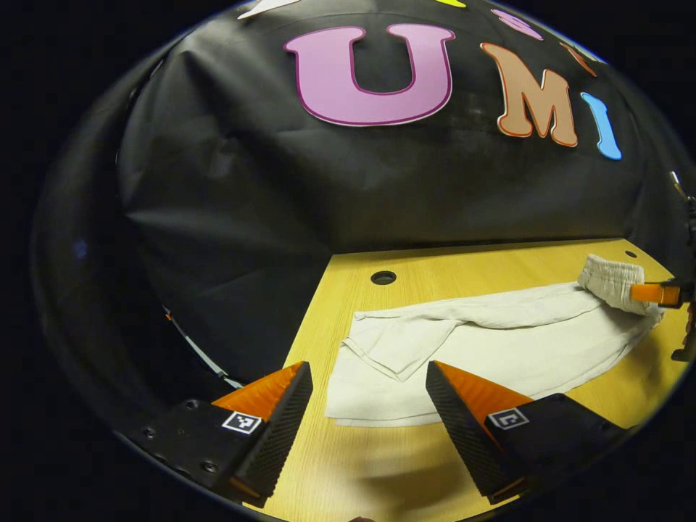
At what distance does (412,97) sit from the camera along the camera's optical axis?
0.977 ft

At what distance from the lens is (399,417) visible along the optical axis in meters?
0.203

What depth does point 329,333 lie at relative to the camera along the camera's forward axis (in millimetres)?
365

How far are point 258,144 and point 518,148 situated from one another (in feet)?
1.718

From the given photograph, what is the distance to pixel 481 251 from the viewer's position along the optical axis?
515 mm

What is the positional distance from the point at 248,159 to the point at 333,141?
6.37 inches

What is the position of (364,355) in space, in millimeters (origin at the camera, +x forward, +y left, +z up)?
(305, -21, -153)

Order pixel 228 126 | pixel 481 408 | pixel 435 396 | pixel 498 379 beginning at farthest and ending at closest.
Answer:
1. pixel 228 126
2. pixel 498 379
3. pixel 435 396
4. pixel 481 408

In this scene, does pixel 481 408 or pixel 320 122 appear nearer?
pixel 481 408

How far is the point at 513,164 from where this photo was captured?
0.364 metres

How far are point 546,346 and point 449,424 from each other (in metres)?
0.270

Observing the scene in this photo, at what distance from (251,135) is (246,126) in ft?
0.082

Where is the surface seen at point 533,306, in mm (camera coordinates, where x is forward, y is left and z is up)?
(293, -311, -87)

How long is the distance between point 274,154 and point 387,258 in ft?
1.210

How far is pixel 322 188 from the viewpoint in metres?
0.435

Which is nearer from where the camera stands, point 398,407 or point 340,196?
point 398,407

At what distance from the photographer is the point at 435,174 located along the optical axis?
407mm

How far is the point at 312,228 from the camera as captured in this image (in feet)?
1.639

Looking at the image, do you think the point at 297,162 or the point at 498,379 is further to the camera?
the point at 297,162

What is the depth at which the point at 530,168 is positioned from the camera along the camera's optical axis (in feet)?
1.189

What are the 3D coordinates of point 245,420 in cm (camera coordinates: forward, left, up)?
(6.3, 4.2, -6.9)

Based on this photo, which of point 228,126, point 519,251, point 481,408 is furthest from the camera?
point 519,251

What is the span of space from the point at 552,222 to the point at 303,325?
0.681 metres
